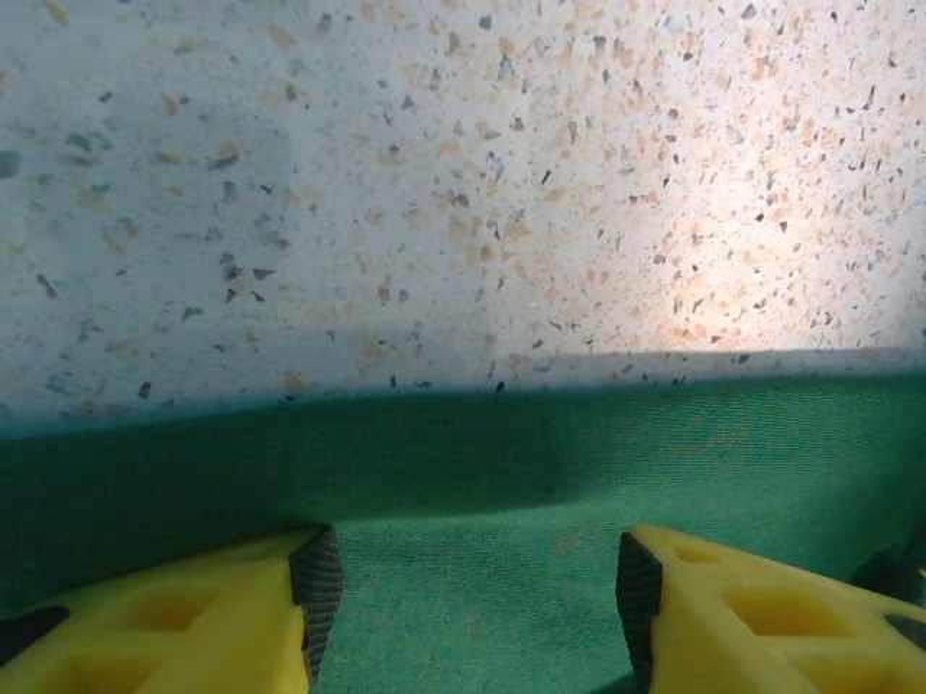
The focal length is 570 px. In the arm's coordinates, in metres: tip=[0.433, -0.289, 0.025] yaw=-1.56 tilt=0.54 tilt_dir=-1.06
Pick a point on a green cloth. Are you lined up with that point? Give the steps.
Green cloth: pixel (481, 509)
Going straight down, the gripper lands at: (445, 525)
Gap right in the image ≈ 0.007 m
Gap up in the image ≈ 0.001 m
Image right, in the arm's axes = (cos(yaw), sin(yaw)) = (cos(-1.56), sin(-1.56)) = (0.011, -1.000)
Image up, in the arm's axes = (-sin(yaw), cos(yaw)) = (1.000, 0.011)
Move = gap right × image right + gap up × image up = 0.007 × (0.011, -1.000) + 0.001 × (1.000, 0.011) = (0.001, -0.007) m
Goal = tip + move = (0.433, -0.289) + (0.001, -0.007) = (0.434, -0.296) m
Distance to move = √(0.001² + (-0.007)²) = 0.007 m
Lined up (within 0.02 m)? 0.007 < 0.02, so yes
